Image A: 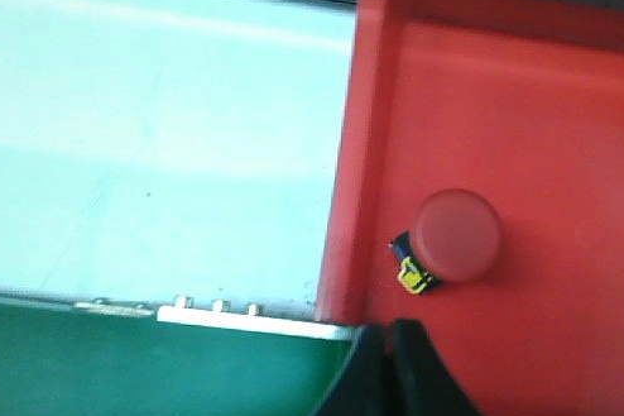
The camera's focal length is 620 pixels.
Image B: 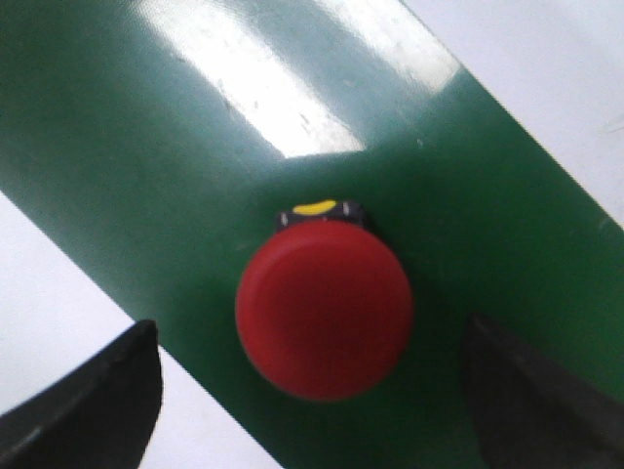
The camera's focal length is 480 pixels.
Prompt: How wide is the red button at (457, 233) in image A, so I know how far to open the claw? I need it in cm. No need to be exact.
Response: 4 centimetres

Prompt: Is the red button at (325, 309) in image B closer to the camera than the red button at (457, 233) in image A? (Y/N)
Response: Y

